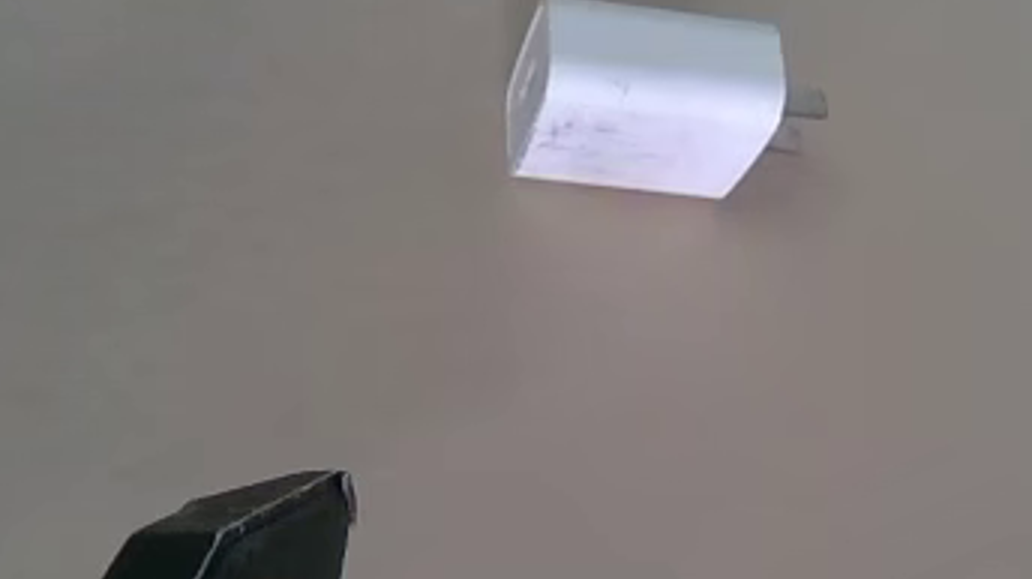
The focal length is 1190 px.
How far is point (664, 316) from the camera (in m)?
0.252
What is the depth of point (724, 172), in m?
0.247
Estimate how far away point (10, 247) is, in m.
0.207
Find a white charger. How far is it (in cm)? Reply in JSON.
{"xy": [631, 97], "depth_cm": 22.4}
